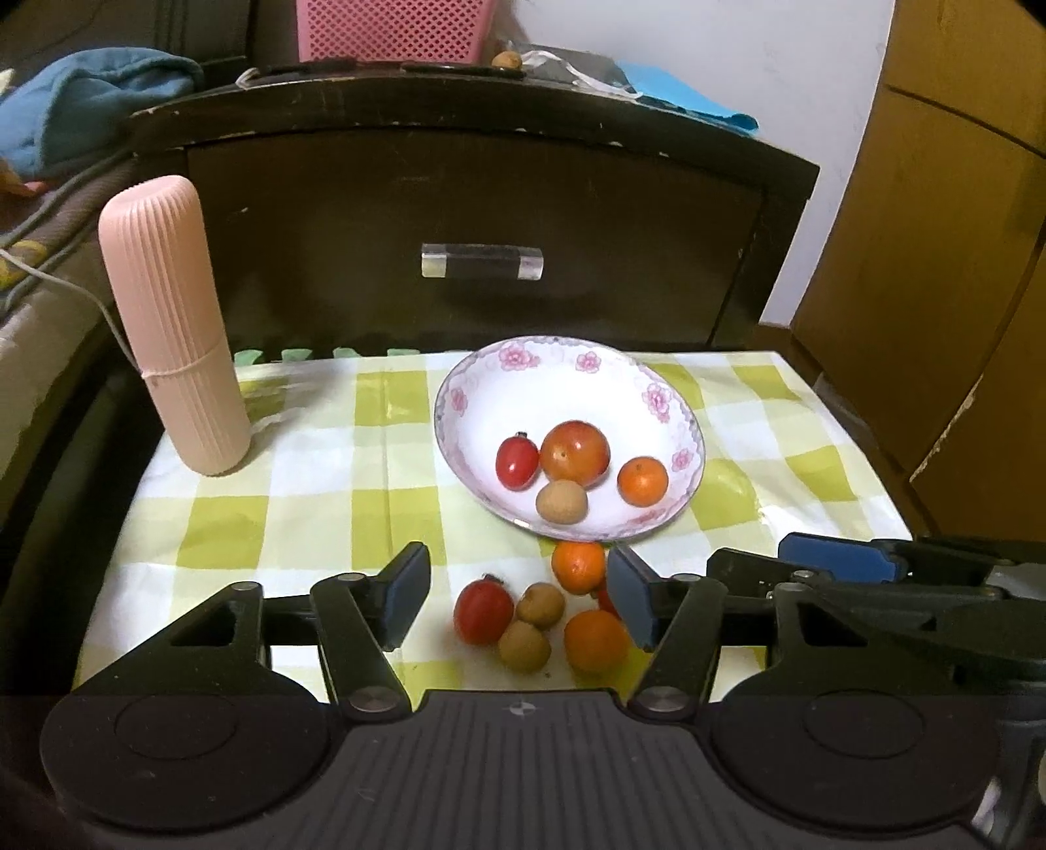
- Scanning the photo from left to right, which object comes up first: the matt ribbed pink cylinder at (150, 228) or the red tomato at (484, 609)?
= the matt ribbed pink cylinder
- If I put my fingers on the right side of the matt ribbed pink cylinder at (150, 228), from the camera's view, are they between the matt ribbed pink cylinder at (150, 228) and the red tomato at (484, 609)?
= yes
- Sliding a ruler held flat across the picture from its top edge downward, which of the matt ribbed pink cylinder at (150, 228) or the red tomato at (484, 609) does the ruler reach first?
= the matt ribbed pink cylinder
